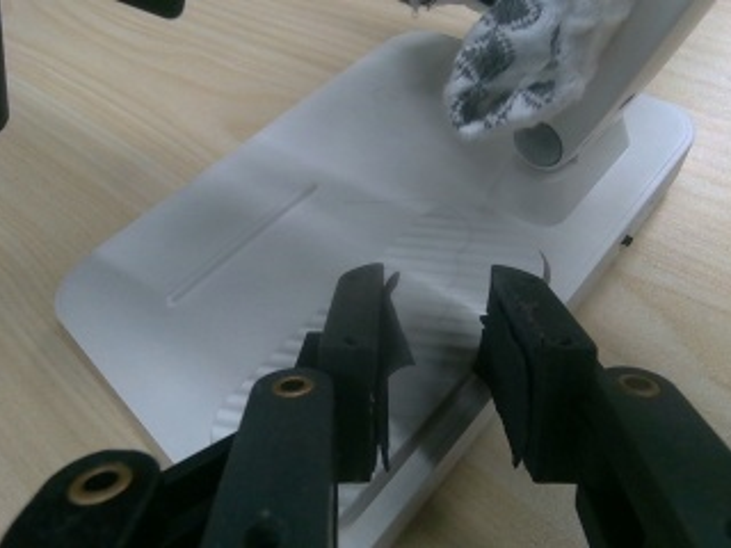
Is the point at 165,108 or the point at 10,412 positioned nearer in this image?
the point at 10,412

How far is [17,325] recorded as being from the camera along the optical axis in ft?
0.529

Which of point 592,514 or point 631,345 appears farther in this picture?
point 631,345

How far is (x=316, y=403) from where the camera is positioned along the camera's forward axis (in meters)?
0.065

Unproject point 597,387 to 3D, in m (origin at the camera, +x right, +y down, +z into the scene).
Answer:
(0.032, 0.015, 0.066)

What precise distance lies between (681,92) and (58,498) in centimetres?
21.8

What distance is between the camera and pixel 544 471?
72 mm

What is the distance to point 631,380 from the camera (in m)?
0.067

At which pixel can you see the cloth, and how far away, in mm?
(515, 62), 92 mm

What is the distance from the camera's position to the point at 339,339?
0.246 ft

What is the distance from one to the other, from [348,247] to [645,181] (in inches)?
3.33

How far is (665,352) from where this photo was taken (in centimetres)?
12.4

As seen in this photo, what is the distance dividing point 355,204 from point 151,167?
0.095m

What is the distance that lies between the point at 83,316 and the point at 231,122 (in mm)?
100

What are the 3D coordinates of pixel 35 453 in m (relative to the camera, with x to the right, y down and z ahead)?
(-0.087, 0.047, 0.135)

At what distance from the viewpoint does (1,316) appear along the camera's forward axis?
164 mm

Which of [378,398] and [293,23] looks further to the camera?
[293,23]

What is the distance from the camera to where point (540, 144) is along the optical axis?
4.60 inches
